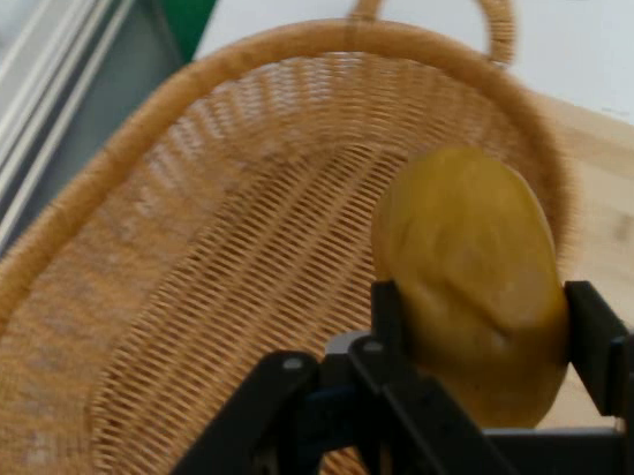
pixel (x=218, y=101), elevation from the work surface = 2.1 inches.
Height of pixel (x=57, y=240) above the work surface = 2.5 inches.
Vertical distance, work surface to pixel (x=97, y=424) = 0.0 inches.
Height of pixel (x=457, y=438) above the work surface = 10.5 inches.
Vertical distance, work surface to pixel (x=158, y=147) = 2.2 inches.
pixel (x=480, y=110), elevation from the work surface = 1.9 inches.
